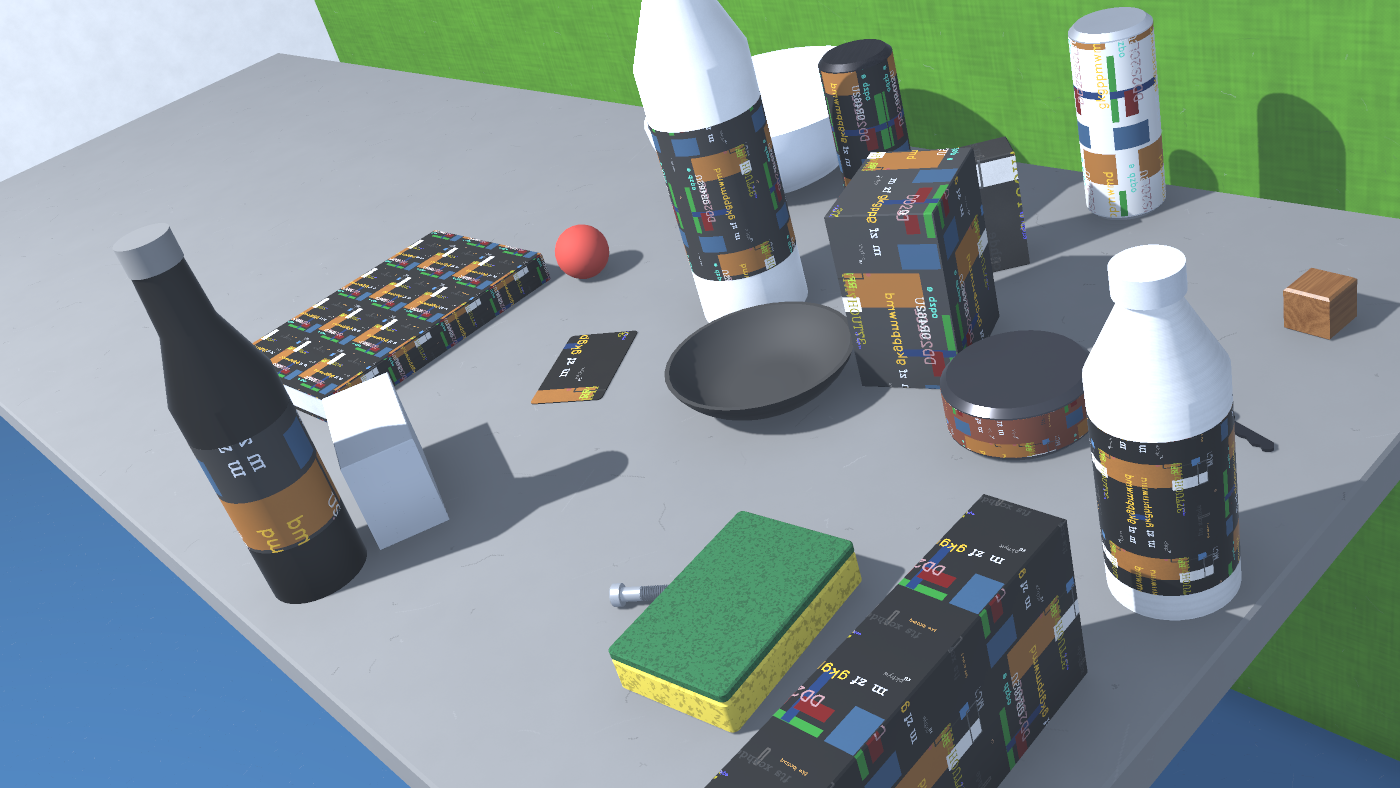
what's the real distance the book at (x=399, y=315) to the bolt at (x=633, y=593)
[centimeters] 41.6 cm.
what's the real distance the surface at (x=268, y=354) to the bottle at (x=1162, y=444)
[centimeters] 71.3 cm.
what's the real distance the block at (x=383, y=461) to the surface at (x=957, y=731)
[centimeters] 40.3 cm.
